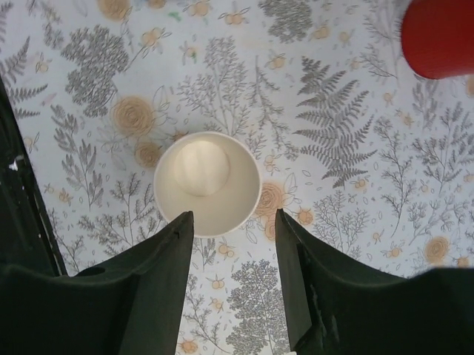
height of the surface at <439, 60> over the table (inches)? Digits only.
1.5
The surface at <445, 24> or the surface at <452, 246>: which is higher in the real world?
surface at <445, 24>
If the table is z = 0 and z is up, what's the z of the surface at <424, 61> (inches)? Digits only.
0.8
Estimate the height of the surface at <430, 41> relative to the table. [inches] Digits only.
1.5
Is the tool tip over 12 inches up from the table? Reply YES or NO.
NO
